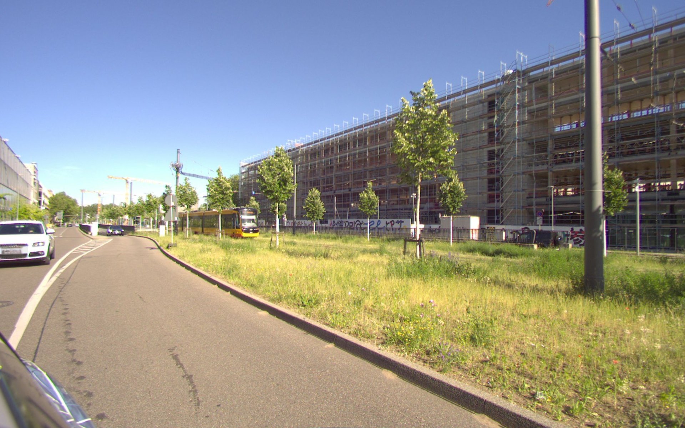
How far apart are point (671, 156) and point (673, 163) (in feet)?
14.6

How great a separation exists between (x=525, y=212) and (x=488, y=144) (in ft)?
33.9

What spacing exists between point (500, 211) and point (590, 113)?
46.2m

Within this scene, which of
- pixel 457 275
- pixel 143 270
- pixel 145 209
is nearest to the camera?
pixel 457 275

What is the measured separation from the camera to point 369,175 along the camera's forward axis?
223ft

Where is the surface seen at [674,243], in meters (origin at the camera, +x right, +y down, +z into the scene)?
(33.72, 2.99, 35.63)

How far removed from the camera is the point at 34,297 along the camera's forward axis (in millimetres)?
7482

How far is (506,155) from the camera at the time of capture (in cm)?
4570

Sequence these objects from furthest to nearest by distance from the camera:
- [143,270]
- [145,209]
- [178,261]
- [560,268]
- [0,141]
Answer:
[0,141], [145,209], [178,261], [143,270], [560,268]

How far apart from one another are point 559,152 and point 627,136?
7781mm

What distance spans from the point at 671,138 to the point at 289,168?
36.4 m

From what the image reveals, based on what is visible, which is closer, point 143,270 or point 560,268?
point 560,268

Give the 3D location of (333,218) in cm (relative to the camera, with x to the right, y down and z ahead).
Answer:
(-80, 106, 7307)

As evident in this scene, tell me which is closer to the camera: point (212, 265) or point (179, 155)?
point (212, 265)

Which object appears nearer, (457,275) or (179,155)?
(457,275)

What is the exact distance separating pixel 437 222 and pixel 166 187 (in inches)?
1494

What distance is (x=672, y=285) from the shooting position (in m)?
6.91

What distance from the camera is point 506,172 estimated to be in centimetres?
4375

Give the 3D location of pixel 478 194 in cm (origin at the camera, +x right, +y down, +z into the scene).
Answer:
(1863, -237, 4697)

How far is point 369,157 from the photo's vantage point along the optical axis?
213 feet

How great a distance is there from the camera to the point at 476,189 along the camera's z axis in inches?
1938

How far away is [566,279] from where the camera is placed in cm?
1019

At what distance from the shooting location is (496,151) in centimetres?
4801
